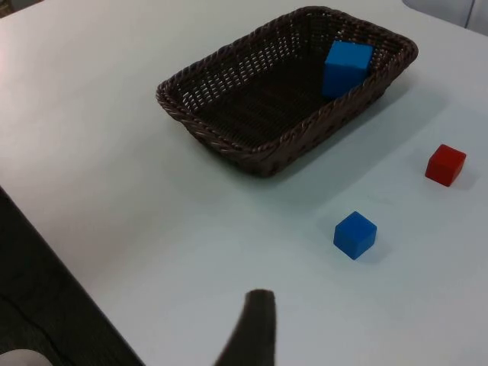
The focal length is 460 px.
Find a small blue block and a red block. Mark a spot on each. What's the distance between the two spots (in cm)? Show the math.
Small blue block: at (354, 235), depth: about 45.7 cm
Red block: at (444, 167), depth: about 51.6 cm
Offset across the image: about 13.3 cm
Depth offset = 51.6 - 45.7 = 5.9 cm
Total distance = sqrt(offset across the image^2 + depth offset^2) = sqrt(13.3^2 + 5.9^2) = 14.5 cm
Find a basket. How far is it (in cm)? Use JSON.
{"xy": [249, 101], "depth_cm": 63.6}
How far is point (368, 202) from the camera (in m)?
0.522
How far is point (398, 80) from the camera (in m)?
0.674
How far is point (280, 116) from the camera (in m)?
0.611
